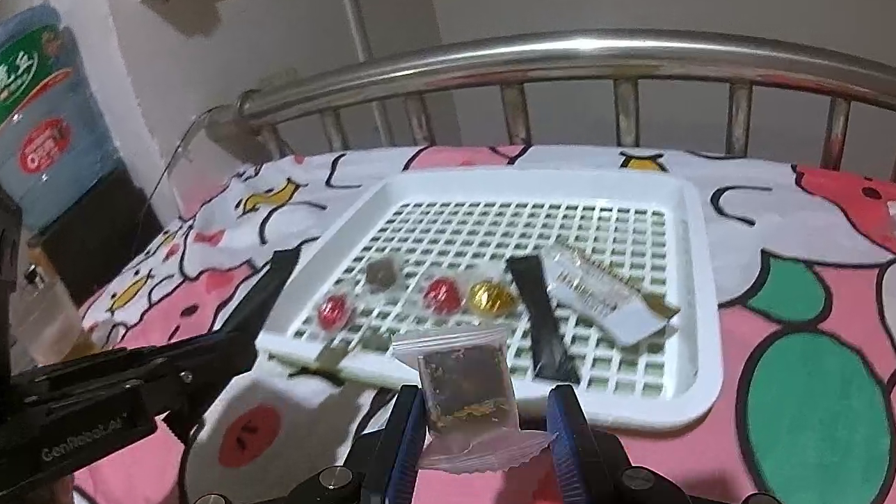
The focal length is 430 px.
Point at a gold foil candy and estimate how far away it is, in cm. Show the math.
Pixel: (490, 297)
Opposite edges: (468, 294), (516, 303)
Span in the image = √((516 − 468)² + (303 − 294)²) = 49 px
Real span ≈ 3.2 cm
Distance = focal length × real span ÷ span in the image = 430 × 3.2 ÷ 49 = 28.1 cm
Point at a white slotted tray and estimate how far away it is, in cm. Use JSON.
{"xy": [637, 222], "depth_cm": 34.6}
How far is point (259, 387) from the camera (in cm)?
28.1
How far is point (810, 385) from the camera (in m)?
0.200
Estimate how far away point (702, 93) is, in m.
1.220
